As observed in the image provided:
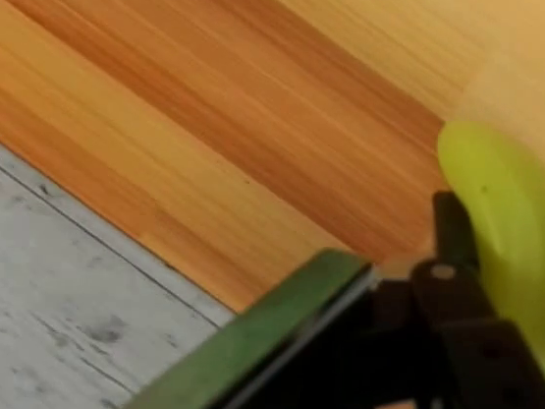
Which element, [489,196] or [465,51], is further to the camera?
[465,51]

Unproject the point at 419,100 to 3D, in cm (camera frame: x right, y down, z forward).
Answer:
(5.4, -3.8, 25.8)

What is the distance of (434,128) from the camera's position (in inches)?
10.16

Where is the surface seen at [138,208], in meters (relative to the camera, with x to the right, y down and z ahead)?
(-0.052, 0.001, 0.306)

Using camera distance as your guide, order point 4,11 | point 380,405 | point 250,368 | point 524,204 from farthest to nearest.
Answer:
point 4,11 → point 524,204 → point 380,405 → point 250,368

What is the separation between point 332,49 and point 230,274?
10.0 centimetres

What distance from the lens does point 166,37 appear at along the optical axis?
284mm

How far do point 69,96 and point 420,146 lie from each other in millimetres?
142

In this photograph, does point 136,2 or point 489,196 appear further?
point 136,2

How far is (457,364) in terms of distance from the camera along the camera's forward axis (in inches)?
3.60

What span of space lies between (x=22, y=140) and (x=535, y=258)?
23.4cm

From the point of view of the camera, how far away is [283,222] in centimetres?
28.7

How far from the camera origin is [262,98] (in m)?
0.277

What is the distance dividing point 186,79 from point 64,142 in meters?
0.059

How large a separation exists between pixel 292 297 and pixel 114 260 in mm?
194

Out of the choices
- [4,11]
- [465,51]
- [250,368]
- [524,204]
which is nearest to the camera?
[250,368]

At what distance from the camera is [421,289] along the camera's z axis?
12.1 centimetres

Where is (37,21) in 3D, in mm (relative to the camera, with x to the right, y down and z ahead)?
(-89, -72, 299)

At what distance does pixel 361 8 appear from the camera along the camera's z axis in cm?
25.6

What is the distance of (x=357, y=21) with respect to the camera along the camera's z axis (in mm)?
258

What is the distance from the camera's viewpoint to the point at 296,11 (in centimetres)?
26.4

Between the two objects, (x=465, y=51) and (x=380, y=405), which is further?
(x=465, y=51)

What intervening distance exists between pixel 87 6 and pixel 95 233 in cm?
8.8
